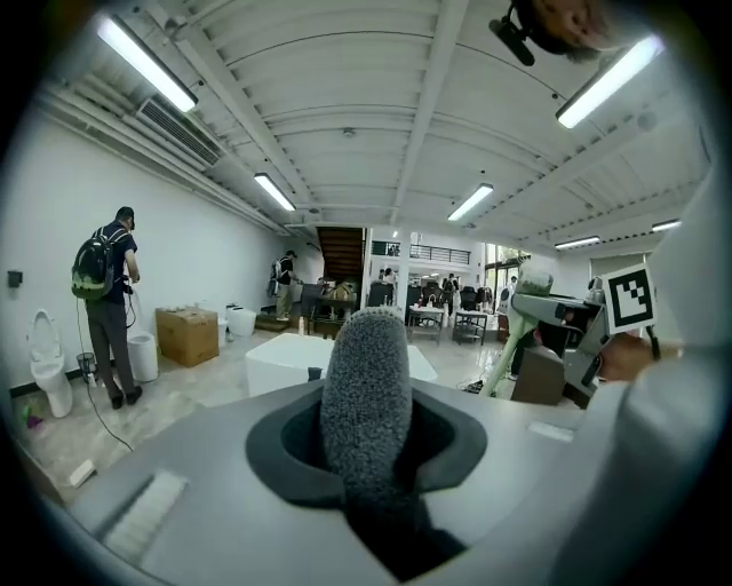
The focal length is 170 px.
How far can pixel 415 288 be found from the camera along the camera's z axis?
4027 millimetres

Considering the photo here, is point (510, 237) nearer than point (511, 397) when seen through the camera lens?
No

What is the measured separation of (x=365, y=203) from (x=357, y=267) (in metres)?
2.217

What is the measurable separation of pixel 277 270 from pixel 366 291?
2.060 metres

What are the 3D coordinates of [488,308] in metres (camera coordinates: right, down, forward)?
(3.411, 0.479, 4.202)

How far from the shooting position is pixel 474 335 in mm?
3665

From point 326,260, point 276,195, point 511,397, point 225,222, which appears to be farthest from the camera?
point 326,260

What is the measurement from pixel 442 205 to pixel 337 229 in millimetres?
2506

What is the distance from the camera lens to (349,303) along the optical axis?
3710mm

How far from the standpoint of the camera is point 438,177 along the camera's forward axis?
2.131 metres

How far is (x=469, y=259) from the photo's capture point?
14.859 feet

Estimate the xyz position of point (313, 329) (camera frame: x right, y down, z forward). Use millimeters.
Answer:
(-1159, 843, 3707)

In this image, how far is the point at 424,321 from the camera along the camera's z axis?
4136 mm

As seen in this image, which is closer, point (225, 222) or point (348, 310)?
point (225, 222)

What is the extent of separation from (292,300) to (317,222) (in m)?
1.901

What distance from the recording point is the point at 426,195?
2.629 m

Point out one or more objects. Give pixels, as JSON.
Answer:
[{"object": "grey cloth", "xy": [367, 389]}]

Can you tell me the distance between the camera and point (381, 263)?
15.581ft
